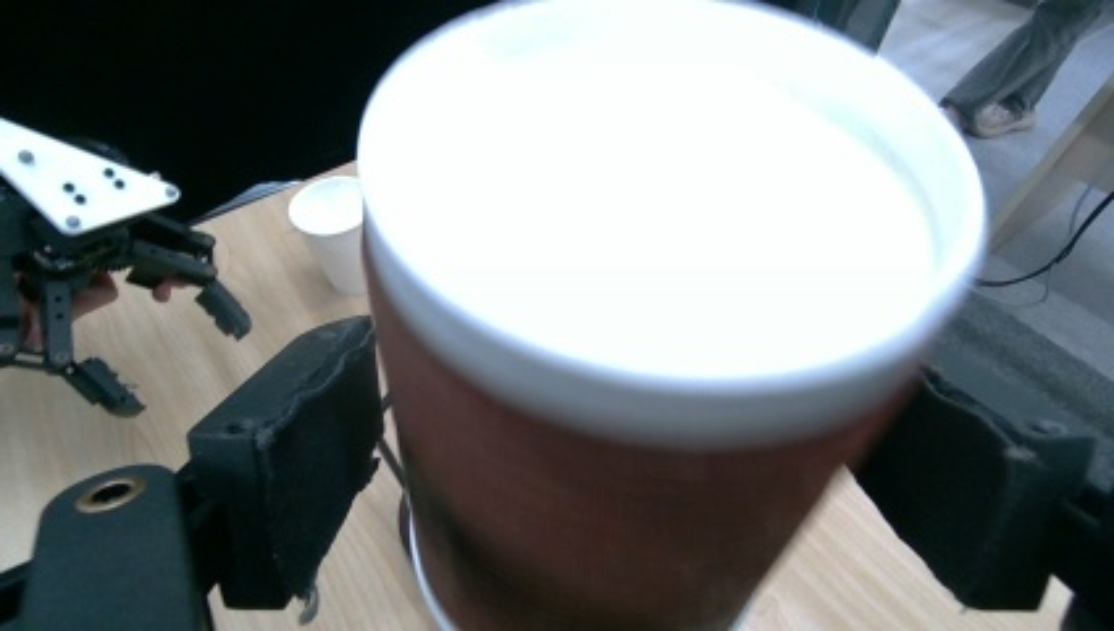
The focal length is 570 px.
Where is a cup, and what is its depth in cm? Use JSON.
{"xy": [327, 203], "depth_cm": 50.9}
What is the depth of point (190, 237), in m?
0.366
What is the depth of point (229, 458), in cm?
6.2
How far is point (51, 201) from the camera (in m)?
0.281
